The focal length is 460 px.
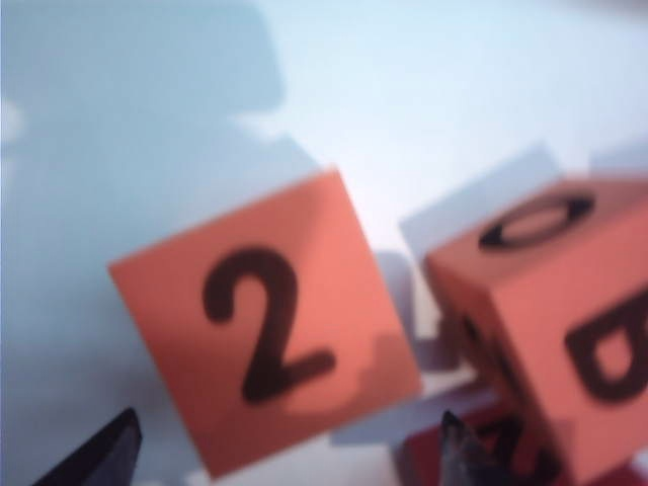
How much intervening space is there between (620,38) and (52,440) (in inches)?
8.67

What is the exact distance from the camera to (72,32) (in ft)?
0.43

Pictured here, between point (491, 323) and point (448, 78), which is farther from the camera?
point (448, 78)

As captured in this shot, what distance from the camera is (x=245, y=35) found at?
13.5cm

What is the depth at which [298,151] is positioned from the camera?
0.14 meters

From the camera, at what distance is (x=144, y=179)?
140mm

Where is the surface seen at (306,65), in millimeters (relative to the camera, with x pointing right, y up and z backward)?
(-8, 53, -138)

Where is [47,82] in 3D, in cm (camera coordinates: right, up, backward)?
(-8.3, 4.7, -13.4)

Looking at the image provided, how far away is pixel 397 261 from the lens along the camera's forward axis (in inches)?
5.84

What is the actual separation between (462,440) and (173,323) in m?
0.06

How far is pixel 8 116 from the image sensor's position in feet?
0.44

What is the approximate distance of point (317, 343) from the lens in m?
0.10

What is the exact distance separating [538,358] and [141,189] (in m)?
0.12

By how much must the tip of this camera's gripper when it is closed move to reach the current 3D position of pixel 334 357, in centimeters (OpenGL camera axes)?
(1.0, 1.4, -0.3)

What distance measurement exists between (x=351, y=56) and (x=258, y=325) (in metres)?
0.09

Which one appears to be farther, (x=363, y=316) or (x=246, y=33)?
(x=246, y=33)

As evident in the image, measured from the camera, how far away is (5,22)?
0.13m

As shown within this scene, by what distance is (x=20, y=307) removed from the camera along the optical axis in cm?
14.3

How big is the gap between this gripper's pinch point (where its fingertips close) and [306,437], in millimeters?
7

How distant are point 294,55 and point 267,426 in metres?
0.10

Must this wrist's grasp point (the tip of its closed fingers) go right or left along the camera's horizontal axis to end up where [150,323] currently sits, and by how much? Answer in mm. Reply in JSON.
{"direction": "left", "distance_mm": 28}

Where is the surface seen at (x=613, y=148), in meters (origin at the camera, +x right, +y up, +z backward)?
(0.089, 0.031, -0.147)

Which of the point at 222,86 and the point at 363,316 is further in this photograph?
the point at 222,86

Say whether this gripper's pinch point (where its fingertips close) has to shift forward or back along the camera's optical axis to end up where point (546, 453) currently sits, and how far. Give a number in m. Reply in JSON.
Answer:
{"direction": "forward", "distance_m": 0.023}
